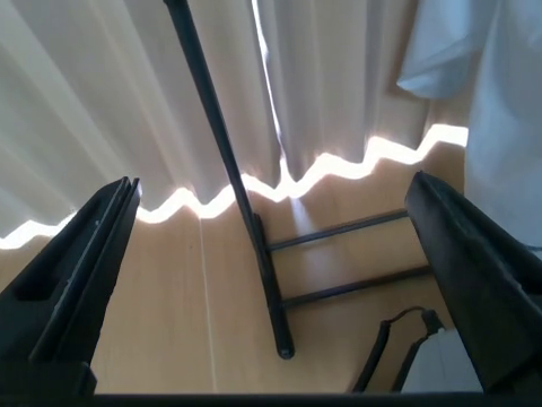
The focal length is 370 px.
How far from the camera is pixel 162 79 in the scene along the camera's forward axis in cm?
70.2

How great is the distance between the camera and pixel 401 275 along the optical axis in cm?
95.3

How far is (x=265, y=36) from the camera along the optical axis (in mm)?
697

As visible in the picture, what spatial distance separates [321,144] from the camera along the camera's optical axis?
1.056 m

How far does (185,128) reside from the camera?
0.806 metres

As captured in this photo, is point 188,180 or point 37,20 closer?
point 37,20

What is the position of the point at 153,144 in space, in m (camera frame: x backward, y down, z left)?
(-0.879, -0.146, 0.292)

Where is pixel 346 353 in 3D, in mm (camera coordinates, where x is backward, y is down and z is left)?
(-875, 355, -175)

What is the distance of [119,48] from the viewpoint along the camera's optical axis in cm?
66.2

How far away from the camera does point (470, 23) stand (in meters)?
0.665

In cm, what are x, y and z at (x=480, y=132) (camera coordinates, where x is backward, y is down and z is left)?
(-64.6, -12.1, -35.6)

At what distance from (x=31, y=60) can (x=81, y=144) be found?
215 millimetres

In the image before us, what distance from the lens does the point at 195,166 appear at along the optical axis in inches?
35.20

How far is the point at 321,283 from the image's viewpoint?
3.184 ft

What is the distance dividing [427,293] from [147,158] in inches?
30.37

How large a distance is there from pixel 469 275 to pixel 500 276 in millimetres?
15

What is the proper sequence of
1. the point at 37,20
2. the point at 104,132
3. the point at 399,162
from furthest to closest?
the point at 399,162, the point at 104,132, the point at 37,20

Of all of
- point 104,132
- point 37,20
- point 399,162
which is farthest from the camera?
point 399,162

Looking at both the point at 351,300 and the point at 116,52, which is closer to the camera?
the point at 116,52

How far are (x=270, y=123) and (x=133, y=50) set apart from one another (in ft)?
1.147

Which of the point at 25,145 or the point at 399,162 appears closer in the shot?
the point at 25,145

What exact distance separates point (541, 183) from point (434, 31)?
13.42 inches

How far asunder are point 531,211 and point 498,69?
0.230m
